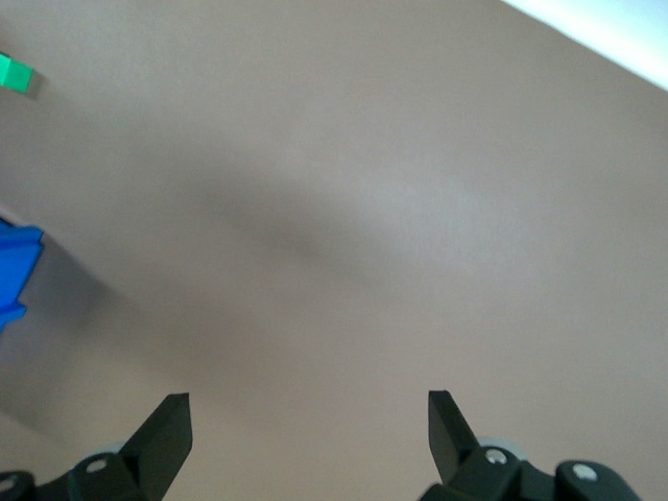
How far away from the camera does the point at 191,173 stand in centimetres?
54.9

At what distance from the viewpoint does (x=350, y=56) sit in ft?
1.685

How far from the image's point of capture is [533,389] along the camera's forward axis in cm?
55.2

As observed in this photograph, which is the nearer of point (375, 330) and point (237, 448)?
point (375, 330)

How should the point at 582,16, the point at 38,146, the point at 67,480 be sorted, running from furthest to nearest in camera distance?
the point at 38,146
the point at 582,16
the point at 67,480

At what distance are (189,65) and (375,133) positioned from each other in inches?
10.31

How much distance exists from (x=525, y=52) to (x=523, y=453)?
1.757ft

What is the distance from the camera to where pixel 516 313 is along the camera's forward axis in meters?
0.540

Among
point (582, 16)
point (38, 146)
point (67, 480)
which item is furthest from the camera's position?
point (38, 146)

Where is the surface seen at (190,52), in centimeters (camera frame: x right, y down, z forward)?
(-19.3, -26.3, 52.8)

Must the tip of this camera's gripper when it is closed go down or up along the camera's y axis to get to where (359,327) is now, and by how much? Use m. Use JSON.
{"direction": "down", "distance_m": 0.044}

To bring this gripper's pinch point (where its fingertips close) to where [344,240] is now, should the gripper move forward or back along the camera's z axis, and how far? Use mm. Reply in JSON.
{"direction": "forward", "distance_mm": 381}

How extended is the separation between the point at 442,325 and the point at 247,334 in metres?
0.271

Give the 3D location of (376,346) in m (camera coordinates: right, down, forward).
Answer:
(0.055, 0.130, 0.561)

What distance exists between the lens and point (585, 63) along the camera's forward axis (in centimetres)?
49.3

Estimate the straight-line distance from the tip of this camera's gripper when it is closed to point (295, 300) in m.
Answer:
0.400

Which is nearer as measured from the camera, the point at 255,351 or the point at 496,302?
the point at 496,302

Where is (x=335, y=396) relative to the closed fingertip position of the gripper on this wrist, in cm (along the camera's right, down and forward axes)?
(0.9, 14.5, 41.1)

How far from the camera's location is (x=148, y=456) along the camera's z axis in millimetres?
116

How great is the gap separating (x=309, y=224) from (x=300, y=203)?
32 mm

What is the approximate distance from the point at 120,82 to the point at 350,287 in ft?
1.365

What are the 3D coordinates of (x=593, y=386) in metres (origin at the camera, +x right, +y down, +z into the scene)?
(0.350, 0.183, 0.545)

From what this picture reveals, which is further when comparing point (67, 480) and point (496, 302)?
point (496, 302)

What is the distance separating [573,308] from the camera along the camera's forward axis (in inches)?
21.01

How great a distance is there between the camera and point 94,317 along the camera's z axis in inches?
23.12

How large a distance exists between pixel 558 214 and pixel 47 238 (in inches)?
27.86

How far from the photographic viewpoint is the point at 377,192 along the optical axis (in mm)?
534
